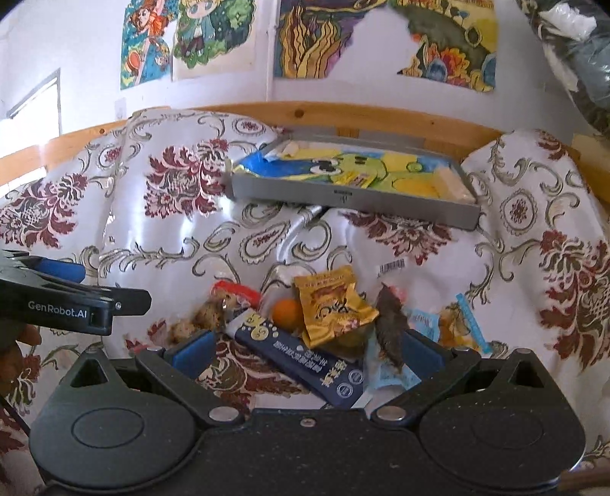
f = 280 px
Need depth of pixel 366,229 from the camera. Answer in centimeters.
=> 34.5 cm
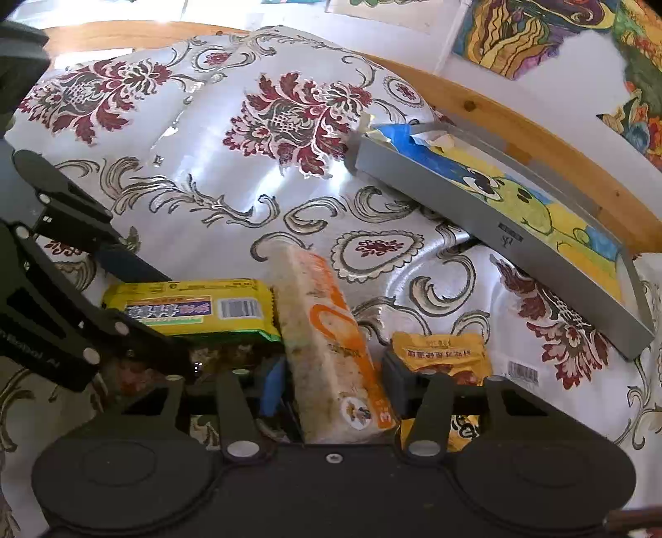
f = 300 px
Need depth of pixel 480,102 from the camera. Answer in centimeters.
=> 39.8 cm
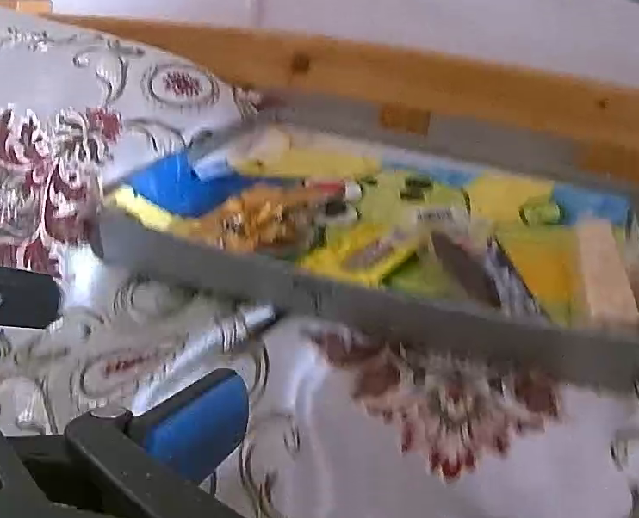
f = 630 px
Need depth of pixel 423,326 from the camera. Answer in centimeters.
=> 34.2 cm
